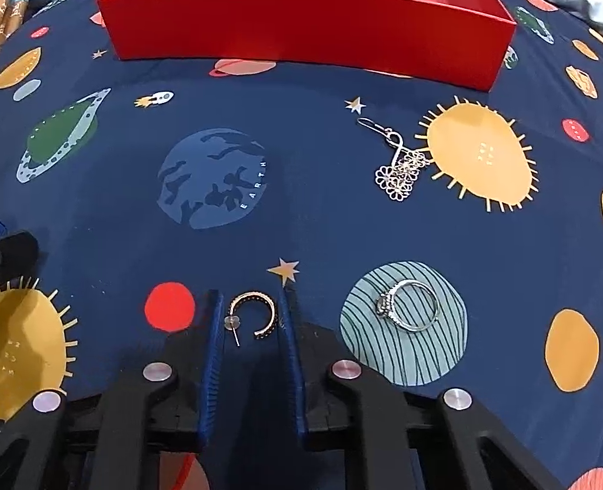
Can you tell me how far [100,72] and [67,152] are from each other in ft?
0.23

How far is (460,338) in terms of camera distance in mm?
124

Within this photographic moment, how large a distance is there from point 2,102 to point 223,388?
0.837 ft

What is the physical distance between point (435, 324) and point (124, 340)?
0.12 meters

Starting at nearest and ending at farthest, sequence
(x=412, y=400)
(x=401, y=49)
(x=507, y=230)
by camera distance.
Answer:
1. (x=412, y=400)
2. (x=507, y=230)
3. (x=401, y=49)

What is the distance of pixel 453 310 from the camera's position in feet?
0.42

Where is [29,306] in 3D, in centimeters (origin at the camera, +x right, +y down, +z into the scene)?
(-11.4, 2.9, 12.2)

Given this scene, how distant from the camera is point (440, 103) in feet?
0.58

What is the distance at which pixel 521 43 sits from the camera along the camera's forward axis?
0.728 feet

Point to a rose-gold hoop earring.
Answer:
(250, 297)

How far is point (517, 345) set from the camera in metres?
0.12

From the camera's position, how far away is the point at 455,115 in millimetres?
174

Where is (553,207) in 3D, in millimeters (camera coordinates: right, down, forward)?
(128, -15, 150)

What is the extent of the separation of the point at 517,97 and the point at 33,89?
1.079 ft

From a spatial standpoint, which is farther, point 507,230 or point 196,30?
point 196,30

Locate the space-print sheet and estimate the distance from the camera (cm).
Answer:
(109, 170), 15.5 cm

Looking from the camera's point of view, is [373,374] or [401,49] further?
[401,49]

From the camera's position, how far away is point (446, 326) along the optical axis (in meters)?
0.13

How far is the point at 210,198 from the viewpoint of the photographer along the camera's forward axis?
5.90 inches
